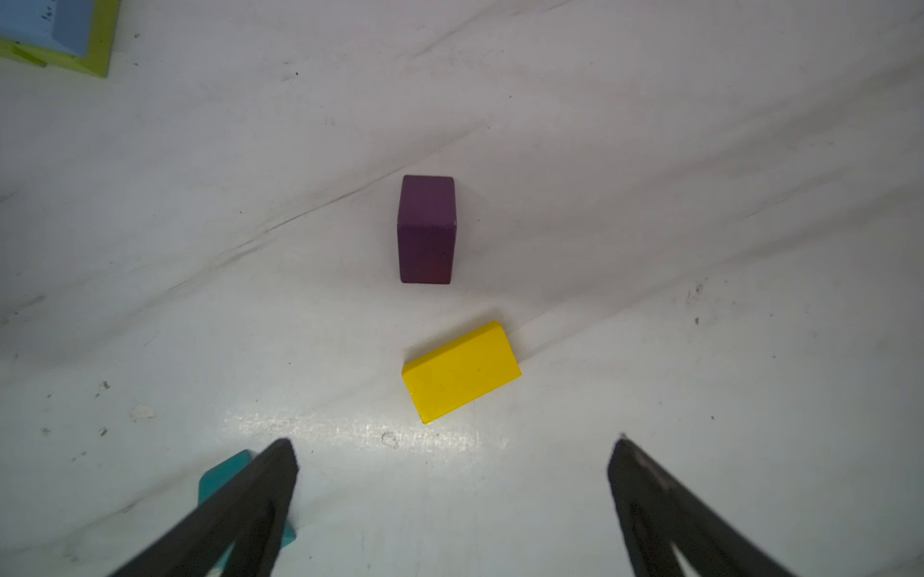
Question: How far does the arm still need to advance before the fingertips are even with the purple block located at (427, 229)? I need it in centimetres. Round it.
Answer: Estimated 9 cm.

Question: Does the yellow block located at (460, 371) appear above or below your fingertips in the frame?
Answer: The yellow block located at (460, 371) appears above the fingertips in the frame.

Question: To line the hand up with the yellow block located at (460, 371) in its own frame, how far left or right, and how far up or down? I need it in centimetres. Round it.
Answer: It's 1 cm right and 4 cm down.

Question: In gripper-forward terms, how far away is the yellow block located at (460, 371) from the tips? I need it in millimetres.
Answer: That'd be 74 mm.

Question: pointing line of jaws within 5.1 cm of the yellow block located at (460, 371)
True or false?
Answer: True

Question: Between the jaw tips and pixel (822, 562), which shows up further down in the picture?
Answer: Pixel (822, 562) is further down in the picture.

